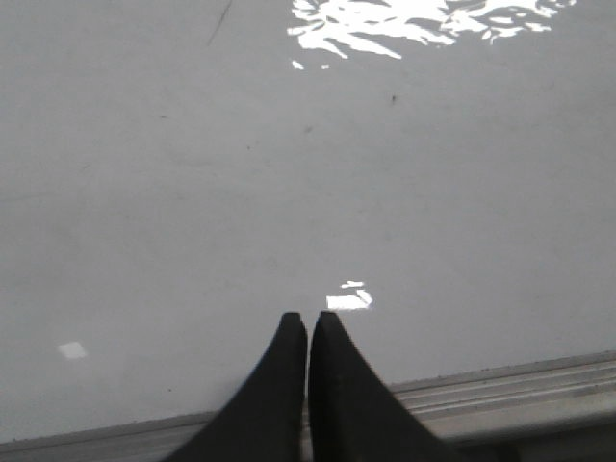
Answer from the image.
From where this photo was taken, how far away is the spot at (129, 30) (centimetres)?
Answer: 17 cm.
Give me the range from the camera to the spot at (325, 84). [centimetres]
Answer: 17 cm.
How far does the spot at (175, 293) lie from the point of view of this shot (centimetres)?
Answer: 16 cm.
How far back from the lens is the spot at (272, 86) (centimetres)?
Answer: 17 cm.
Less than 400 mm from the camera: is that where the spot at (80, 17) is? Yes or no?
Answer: Yes.
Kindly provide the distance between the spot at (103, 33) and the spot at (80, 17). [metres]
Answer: 0.01 m.
